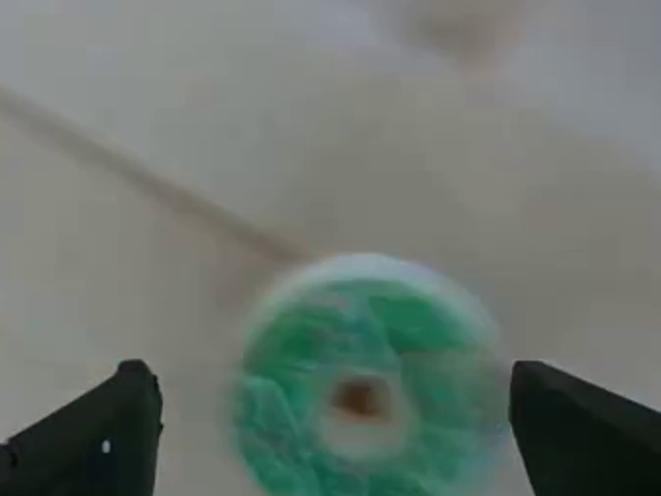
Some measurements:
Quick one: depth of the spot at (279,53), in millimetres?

Depth: 116 millimetres.

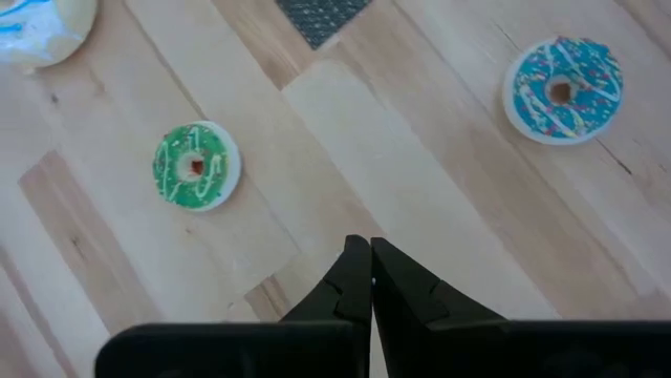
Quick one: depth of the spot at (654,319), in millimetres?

Depth: 160 millimetres.

